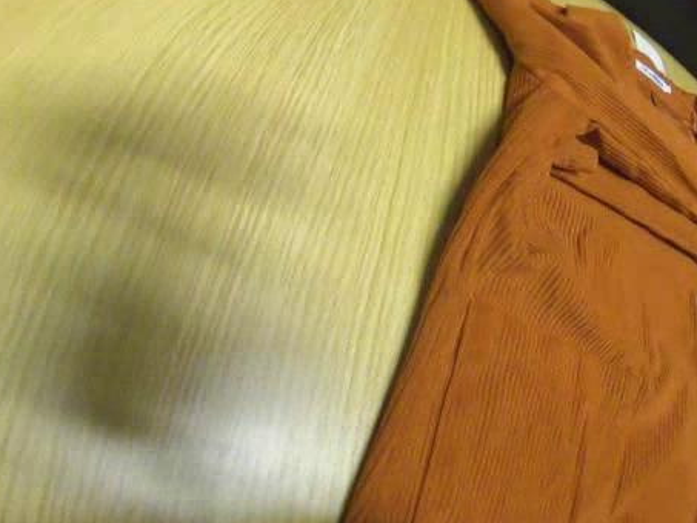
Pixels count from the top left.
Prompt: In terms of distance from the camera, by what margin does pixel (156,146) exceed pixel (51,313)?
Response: 0.031 meters

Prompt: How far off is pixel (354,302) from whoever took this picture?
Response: 0.179 meters

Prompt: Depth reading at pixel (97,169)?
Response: 0.158 meters

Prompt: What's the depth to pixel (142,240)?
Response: 0.157 meters

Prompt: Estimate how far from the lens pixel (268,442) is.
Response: 0.151 meters

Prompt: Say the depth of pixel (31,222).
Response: 0.144 meters

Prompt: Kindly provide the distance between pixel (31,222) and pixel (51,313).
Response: 0.038 meters

